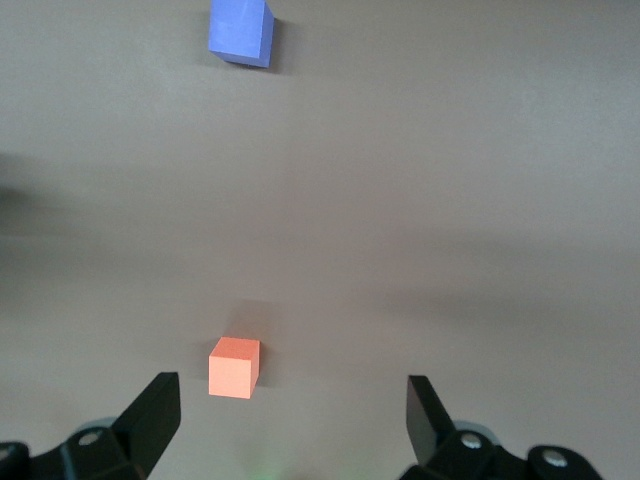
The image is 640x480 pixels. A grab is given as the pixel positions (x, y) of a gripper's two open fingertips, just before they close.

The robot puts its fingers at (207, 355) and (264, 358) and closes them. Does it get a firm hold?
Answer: Yes

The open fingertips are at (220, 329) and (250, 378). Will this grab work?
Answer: No

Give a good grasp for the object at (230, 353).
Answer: [[209, 349], [260, 381]]

